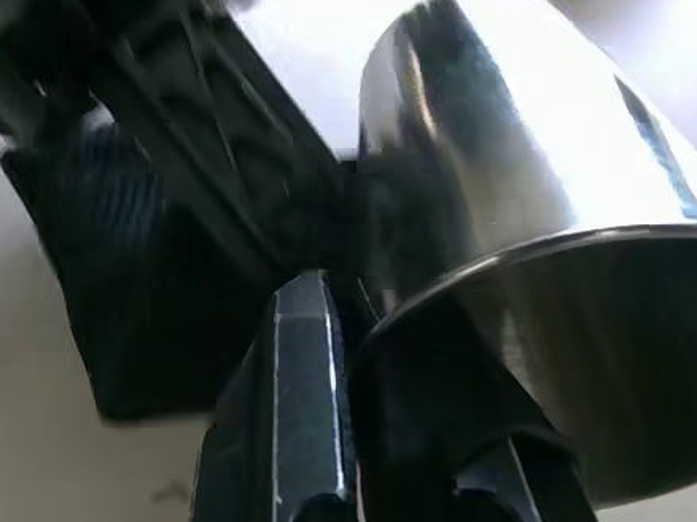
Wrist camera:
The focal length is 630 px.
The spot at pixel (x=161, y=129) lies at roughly 11.7 cm from the camera.
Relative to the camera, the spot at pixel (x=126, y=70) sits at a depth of 11.4 cm.
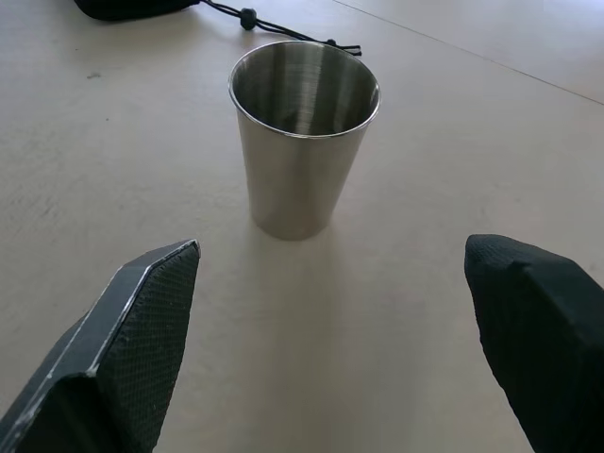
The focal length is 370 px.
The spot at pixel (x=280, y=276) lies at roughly 18.6 cm from the camera.
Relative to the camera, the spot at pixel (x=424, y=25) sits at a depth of 34.8 cm.
